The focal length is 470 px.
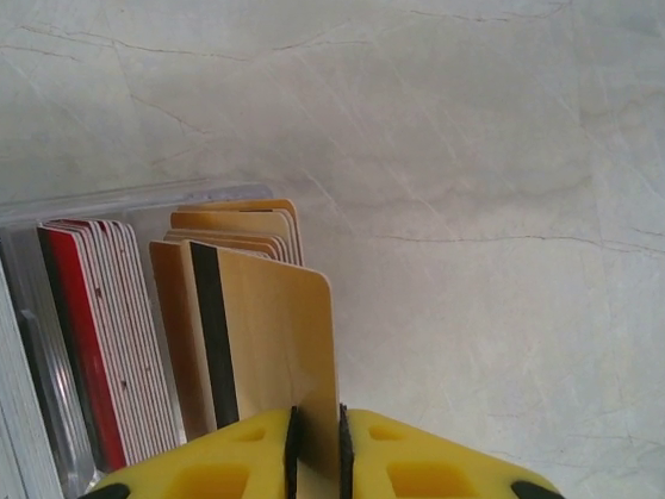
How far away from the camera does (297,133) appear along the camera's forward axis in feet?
0.526

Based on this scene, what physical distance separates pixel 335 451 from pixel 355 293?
3.59 inches

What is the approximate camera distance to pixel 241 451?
0.071 meters

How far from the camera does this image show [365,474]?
0.213 ft

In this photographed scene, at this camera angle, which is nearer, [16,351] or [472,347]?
[16,351]

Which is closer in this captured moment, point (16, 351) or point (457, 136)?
point (16, 351)

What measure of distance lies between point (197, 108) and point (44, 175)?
57 millimetres

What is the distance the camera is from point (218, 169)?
160 millimetres

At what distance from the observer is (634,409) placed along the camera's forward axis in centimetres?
19.1

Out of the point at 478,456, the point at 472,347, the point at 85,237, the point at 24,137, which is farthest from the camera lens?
the point at 472,347

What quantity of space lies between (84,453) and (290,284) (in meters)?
0.082

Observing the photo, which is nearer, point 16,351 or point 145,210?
point 16,351

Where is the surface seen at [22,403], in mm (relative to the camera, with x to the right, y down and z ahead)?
(-78, 39, 113)

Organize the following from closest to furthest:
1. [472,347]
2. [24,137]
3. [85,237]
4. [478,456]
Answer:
1. [478,456]
2. [85,237]
3. [24,137]
4. [472,347]

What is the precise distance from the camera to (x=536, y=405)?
18.7 centimetres

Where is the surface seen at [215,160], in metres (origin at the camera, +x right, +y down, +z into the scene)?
(-0.040, -0.031, 0.159)

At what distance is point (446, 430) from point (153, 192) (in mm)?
143

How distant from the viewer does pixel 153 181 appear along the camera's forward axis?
0.521 feet

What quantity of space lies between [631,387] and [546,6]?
147mm

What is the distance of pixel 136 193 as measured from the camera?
0.521 feet

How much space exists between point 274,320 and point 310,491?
0.115 ft

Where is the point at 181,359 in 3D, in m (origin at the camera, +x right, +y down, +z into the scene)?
(-0.041, 0.030, 0.126)

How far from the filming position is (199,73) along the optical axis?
0.154 metres
